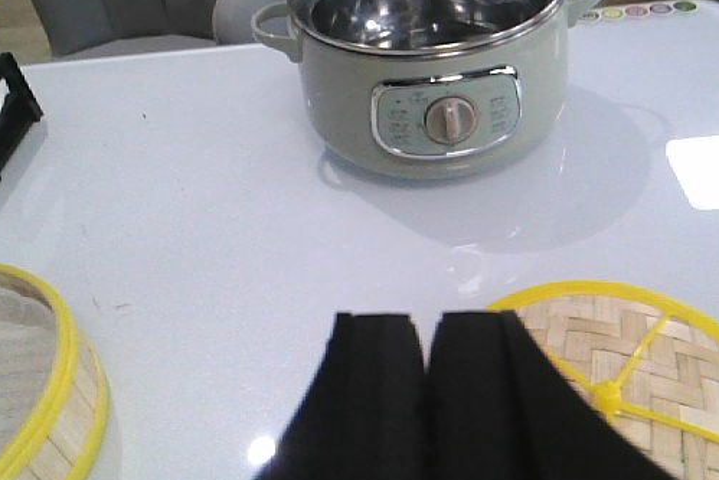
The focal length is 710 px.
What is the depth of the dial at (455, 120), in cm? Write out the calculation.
Physical size ~ 3.9 cm
Edges: (425, 120), (476, 120)
Apparent size = 476 - 425 = 51 px
Distance = focal length * physical size / apparent size = 710 * 3.9 / 51 = 54.3 cm
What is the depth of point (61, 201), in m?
0.648
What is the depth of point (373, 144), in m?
0.580
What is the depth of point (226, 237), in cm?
59.5
